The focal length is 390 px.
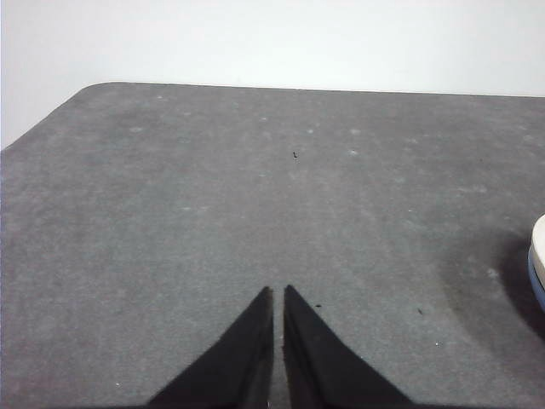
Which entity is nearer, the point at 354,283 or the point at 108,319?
the point at 108,319

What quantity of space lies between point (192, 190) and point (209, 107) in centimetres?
25.1

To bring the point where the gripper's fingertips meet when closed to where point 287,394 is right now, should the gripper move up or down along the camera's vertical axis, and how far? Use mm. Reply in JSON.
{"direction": "down", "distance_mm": 78}

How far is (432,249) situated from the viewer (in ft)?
1.11

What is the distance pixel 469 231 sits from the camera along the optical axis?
1.191 feet

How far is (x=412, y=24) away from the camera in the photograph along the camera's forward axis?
0.66 meters

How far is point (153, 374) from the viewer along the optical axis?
22.8 centimetres

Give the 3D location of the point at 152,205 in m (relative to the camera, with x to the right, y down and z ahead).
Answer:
(-0.122, 0.001, 0.375)

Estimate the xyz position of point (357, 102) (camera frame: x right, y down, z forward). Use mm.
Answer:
(135, -176, 668)

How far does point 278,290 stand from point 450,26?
23.81 inches

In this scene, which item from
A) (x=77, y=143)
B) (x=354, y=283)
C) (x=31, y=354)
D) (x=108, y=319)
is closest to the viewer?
(x=31, y=354)

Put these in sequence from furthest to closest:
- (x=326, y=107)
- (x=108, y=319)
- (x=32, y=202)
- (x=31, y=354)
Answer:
(x=326, y=107), (x=32, y=202), (x=108, y=319), (x=31, y=354)

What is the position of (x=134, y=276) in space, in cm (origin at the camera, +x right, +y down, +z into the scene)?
(-11.0, 5.4, 29.4)

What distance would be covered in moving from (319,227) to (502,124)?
1.393 feet

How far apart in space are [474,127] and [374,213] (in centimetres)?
31.8

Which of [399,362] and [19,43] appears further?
[19,43]

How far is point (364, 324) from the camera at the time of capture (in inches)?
10.43

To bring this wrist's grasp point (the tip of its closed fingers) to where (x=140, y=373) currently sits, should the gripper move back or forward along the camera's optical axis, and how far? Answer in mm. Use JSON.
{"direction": "forward", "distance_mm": 105}

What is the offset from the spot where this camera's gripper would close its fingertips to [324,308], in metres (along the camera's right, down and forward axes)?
(0.031, 0.044, 0.152)

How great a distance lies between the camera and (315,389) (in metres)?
0.07

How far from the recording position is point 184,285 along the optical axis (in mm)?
289

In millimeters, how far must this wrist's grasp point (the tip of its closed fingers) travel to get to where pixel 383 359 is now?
151

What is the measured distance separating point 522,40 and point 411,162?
0.41 meters

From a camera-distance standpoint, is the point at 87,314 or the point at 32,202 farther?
the point at 32,202

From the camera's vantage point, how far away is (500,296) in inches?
11.57

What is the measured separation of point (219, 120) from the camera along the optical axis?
0.57 m

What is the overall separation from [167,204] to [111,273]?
0.10 meters
